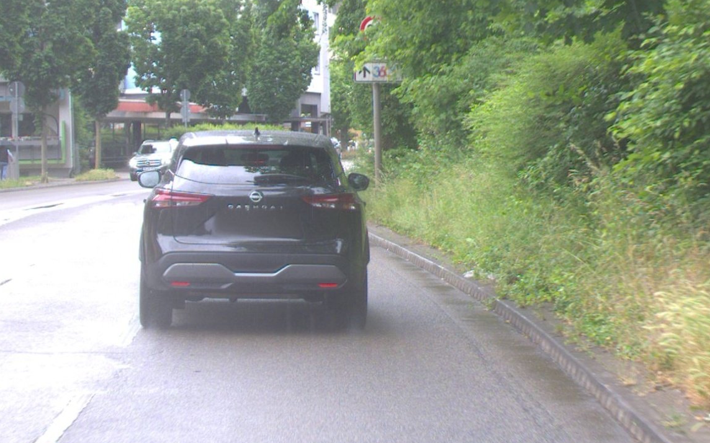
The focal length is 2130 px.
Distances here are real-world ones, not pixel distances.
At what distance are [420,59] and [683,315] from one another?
91.0 ft

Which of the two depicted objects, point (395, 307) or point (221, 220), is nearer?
point (221, 220)

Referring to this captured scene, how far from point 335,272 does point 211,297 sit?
96cm

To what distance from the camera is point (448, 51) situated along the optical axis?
35392 millimetres

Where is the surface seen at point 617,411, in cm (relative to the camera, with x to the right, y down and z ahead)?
(147, 106, 1189)

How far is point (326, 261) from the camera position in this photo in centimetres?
1594

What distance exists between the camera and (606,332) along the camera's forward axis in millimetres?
14856

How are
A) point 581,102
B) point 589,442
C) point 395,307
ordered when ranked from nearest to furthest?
point 589,442 < point 395,307 < point 581,102

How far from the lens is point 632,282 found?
15348 millimetres

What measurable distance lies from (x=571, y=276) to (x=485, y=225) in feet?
21.8

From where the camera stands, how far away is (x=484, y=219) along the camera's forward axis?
25129 millimetres

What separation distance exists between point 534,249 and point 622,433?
378 inches

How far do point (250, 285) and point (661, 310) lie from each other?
3.52m

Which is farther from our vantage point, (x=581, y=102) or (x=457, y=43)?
(x=457, y=43)

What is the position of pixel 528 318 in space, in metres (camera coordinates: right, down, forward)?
(1.43, 0.80, 17.59)

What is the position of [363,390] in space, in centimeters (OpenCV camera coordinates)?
(5, 104, 1317)

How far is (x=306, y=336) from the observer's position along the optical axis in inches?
630

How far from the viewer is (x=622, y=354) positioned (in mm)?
13933

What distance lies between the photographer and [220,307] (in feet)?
52.6

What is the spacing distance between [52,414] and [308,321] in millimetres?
4560

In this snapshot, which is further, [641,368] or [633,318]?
[633,318]

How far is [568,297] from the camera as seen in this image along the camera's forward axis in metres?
17.2

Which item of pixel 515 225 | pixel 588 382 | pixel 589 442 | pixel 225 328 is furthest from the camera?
pixel 515 225
